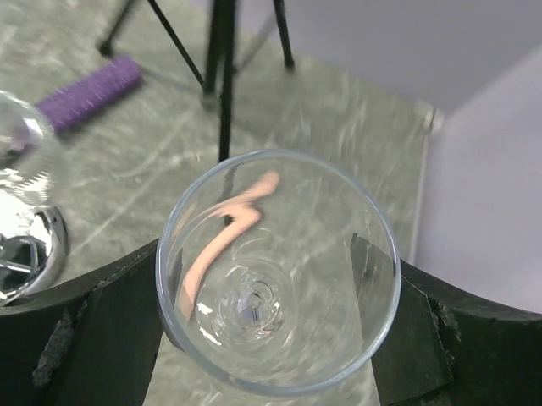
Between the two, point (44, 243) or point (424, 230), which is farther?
point (424, 230)

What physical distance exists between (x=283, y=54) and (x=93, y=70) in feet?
0.966

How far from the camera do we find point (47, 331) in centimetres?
6.3

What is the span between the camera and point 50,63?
1.478 ft

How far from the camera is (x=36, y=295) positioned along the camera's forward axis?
82 mm

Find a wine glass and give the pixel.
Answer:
(254, 203)

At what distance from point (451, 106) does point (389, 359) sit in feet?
1.989

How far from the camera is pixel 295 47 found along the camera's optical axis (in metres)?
0.570

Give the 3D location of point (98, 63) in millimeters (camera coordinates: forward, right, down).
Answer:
(470, -254, -195)

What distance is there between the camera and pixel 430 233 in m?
0.531

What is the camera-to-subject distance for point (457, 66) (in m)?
0.518

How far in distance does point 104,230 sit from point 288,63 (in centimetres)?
37.2

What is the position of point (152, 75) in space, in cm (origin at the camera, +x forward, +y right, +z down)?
(48.6, -18.4, -18.4)

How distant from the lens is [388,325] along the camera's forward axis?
0.314 ft

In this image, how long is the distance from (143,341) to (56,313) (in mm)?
46

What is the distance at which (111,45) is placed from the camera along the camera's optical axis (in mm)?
457

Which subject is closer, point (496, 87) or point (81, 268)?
point (81, 268)
